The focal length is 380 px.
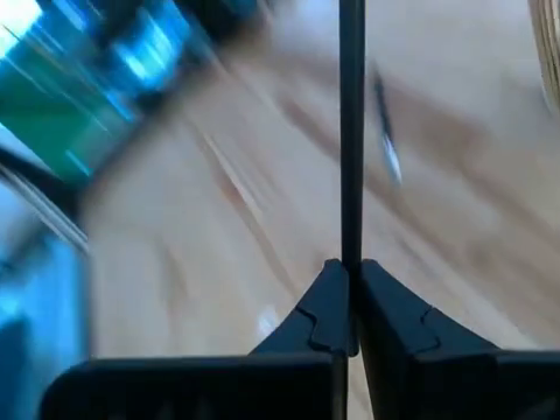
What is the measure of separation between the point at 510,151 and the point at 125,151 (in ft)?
1.826

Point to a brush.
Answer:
(350,128)

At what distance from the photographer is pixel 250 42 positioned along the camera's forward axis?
536 millimetres

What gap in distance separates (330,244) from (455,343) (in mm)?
224

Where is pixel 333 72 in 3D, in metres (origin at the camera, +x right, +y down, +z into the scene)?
(0.055, -0.140, 0.382)

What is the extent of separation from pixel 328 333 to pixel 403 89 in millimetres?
291

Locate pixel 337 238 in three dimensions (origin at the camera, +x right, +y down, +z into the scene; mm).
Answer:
(44, 21, 280)

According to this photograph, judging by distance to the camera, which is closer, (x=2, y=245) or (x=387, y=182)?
(x=387, y=182)

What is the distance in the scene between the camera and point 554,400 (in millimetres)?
33

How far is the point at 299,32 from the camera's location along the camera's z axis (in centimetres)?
46.5

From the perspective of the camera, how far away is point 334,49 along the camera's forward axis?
401 mm

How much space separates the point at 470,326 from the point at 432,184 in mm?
98

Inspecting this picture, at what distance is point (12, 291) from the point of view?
2.078ft

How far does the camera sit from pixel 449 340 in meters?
0.060

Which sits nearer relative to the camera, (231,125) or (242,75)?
(231,125)

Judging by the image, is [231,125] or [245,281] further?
[231,125]

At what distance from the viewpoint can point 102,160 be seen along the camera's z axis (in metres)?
0.617

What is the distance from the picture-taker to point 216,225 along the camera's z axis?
0.382 meters
